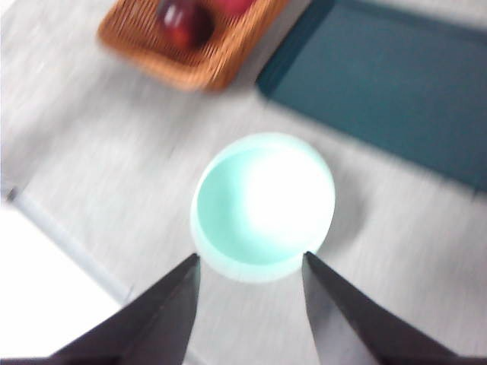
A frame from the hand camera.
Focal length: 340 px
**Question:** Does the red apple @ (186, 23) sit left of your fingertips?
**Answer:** yes

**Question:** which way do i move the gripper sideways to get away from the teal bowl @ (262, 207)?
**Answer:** left

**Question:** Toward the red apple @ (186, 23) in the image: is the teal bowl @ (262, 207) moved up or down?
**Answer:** up

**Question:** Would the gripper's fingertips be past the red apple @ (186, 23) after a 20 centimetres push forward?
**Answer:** no

